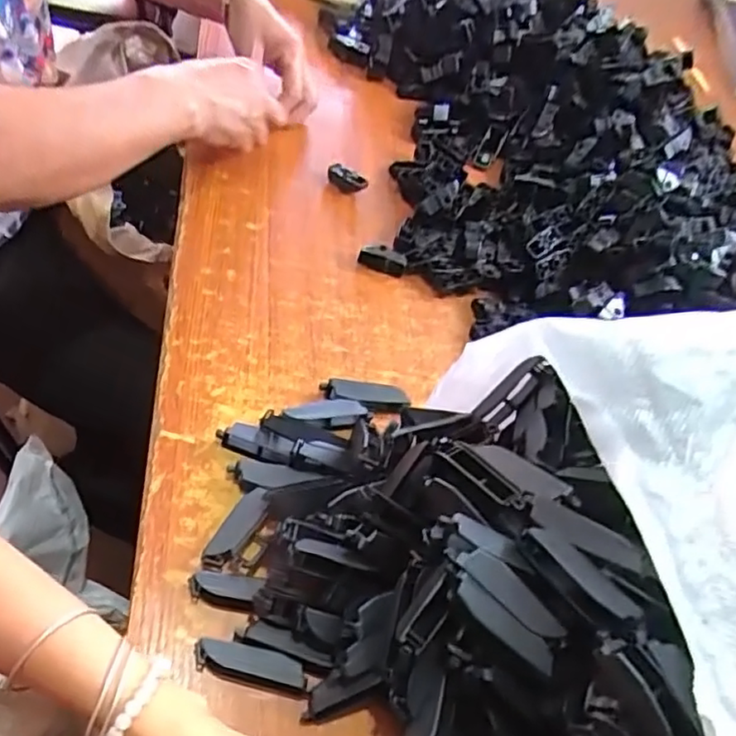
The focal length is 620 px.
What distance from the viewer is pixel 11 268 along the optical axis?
0.625 metres

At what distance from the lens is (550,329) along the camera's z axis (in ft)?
1.294

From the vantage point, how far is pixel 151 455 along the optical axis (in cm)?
44.1

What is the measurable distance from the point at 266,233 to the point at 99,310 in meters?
0.208

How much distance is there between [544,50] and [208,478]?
0.662 metres

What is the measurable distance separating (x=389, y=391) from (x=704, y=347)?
8.80 inches

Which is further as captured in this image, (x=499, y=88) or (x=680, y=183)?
(x=499, y=88)

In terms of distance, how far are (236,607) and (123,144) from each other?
37.6cm

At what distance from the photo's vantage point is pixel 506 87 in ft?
2.692

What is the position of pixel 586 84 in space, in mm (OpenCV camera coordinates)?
(245, -318, 822)

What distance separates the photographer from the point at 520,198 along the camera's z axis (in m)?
0.736

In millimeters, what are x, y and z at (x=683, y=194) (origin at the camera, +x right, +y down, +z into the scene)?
(307, -163, 701)

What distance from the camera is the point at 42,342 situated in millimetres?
625

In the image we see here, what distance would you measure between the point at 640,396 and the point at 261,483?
247 millimetres

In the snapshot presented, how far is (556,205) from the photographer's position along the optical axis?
2.322 ft

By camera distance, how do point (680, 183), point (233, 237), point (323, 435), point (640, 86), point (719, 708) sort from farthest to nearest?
point (640, 86) > point (680, 183) > point (233, 237) > point (323, 435) > point (719, 708)

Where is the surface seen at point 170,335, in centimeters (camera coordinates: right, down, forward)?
(-16.8, -2.5, 51.5)

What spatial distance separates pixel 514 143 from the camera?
809 mm

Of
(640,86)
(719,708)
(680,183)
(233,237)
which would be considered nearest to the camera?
(719,708)

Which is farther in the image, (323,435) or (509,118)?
(509,118)

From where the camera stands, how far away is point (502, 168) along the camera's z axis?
0.794 m

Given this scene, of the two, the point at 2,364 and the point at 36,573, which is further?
the point at 2,364

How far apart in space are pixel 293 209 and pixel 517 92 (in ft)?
1.058
